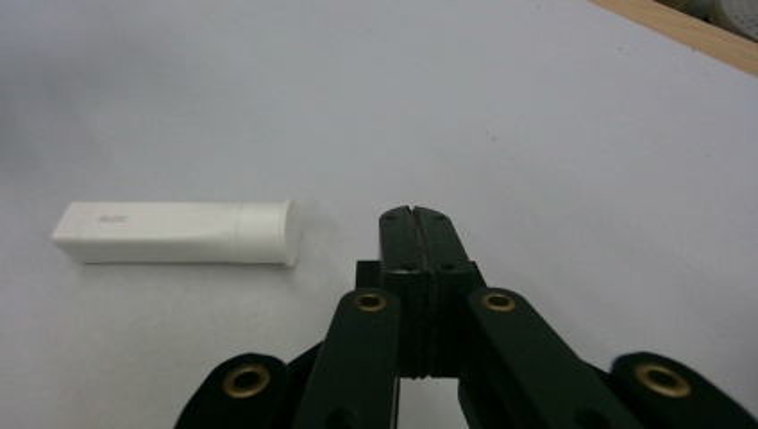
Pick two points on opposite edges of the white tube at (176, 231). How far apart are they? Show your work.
Real size ≈ 2.3 cm
Edge pixels: (176, 202), (176, 261)
Size in pixels = 261 - 202 = 59 px
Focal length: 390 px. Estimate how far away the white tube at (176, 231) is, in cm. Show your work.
Distance from the camera = focal length * real size / size in pixels = 390 * 2.3 / 59 = 15.2 cm
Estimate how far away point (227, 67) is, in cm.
23.8
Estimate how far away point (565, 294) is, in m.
0.155
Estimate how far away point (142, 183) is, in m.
0.184
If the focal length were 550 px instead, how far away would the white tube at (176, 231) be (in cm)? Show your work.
Distance from the camera = focal length * real size / size in pixels = 550 * 2.3 / 59 = 21.4 cm
